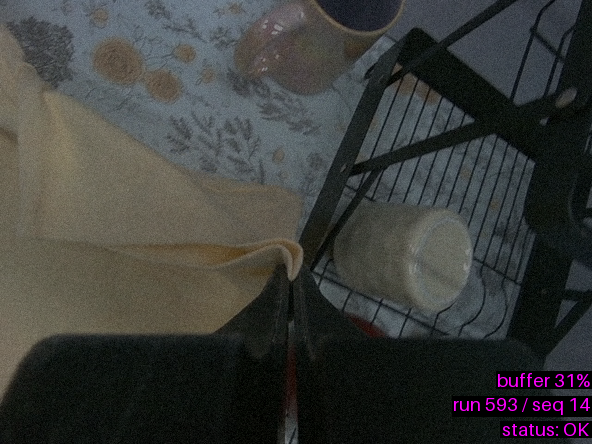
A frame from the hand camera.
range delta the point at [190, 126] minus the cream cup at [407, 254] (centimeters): 6
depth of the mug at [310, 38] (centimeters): 28
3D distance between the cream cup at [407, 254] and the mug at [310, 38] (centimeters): 18
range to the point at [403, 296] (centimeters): 28
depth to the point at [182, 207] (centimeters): 21
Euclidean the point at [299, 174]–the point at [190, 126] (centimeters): 11
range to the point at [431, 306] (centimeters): 28
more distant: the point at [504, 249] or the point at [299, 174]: point at [504, 249]
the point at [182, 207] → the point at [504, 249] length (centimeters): 40
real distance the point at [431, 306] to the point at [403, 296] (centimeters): 2
